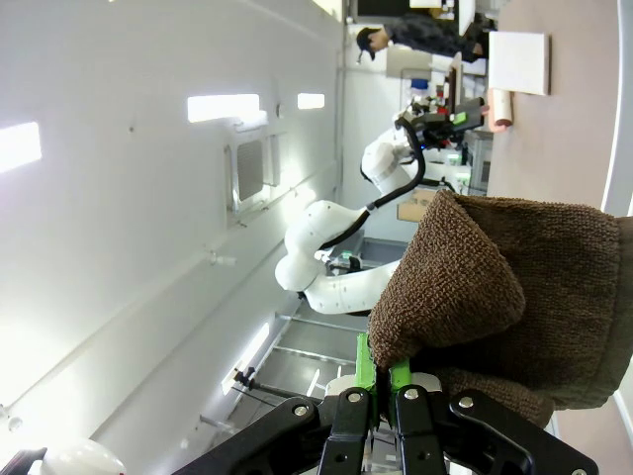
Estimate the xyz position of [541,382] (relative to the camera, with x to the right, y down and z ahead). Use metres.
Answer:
(0.091, 0.053, 0.116)

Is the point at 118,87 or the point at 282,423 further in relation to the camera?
the point at 118,87

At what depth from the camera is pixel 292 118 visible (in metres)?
4.014

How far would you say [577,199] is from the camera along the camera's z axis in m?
0.362

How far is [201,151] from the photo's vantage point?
253.8cm

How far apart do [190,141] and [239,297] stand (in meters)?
1.597

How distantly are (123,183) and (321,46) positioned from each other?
398.2 cm

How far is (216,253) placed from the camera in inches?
111.52

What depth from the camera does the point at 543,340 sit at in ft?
0.371

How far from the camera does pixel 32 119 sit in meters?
1.210

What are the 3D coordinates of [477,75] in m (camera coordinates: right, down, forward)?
(2.665, -2.769, 4.913)

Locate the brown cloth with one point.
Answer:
(513, 288)

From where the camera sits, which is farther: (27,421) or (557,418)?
(27,421)

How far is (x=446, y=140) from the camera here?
0.872 meters

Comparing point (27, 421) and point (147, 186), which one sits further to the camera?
point (147, 186)

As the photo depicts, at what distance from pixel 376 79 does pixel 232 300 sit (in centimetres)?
434.7

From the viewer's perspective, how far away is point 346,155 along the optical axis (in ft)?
19.002

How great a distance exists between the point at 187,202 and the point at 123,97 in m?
0.917
